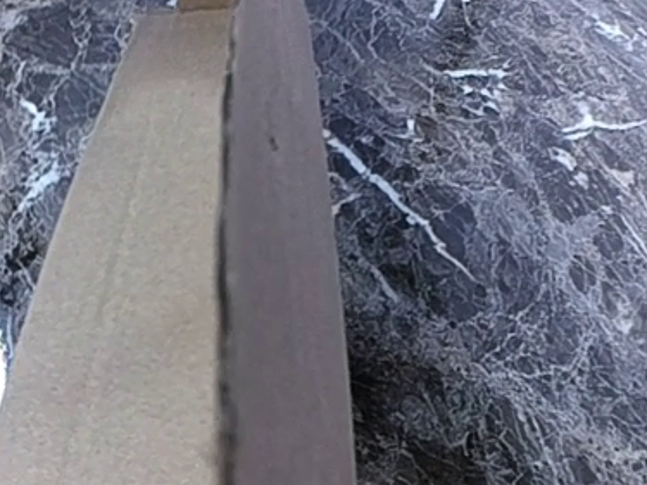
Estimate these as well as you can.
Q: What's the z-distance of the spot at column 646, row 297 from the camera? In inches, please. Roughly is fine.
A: It's about 10 inches away.
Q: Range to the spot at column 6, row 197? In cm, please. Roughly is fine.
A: About 23 centimeters.
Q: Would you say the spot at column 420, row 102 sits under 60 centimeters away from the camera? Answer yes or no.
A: yes
